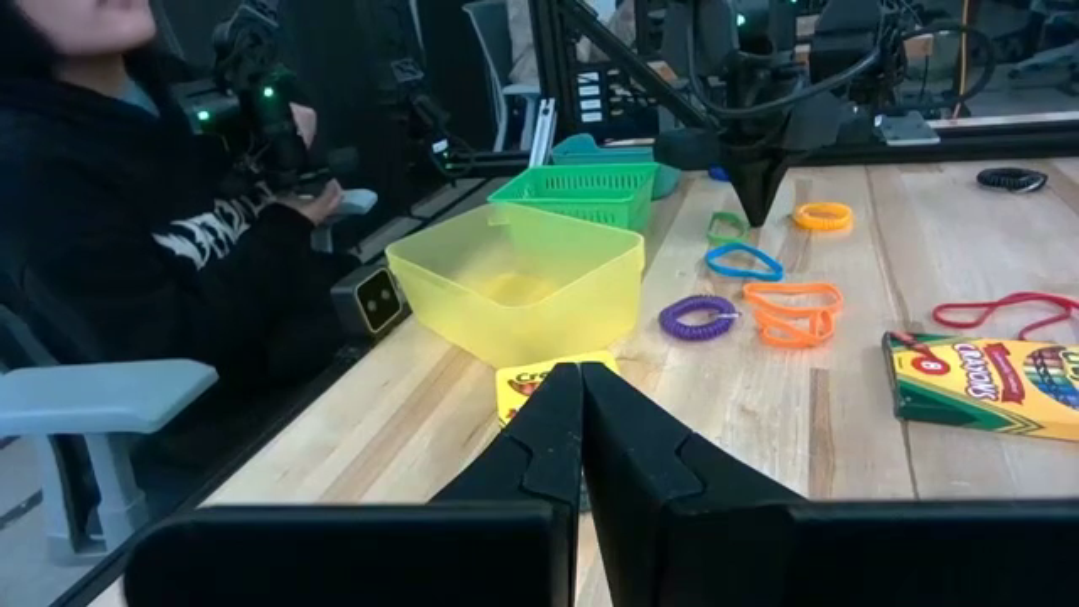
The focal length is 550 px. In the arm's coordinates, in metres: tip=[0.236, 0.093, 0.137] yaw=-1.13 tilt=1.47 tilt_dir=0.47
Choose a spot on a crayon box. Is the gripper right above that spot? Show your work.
Crayon box: at (983, 385)
Going straight down, the gripper lands: below the image
Gap right in the image ≈ 0.201 m
Gap up in the image ≈ 0.149 m
Image right, in the arm's axes = (cos(yaw), sin(yaw)) = (cos(-1.13), sin(-1.13)) = (0.427, -0.904)
Image up, in the arm's axes = (-sin(yaw), cos(yaw)) = (0.904, 0.427)
Move = gap right × image right + gap up × image up = 0.201 × (0.427, -0.904) + 0.149 × (0.904, 0.427) = (0.221, -0.118) m
New position = tip + move = (0.236, 0.093) + (0.221, -0.118) = (0.457, -0.025) m
Length of the move = √(0.221² + (-0.118)²) = 0.251 m
Lined up (within 0.02 m)? 0.251 ≥ 0.02, so no
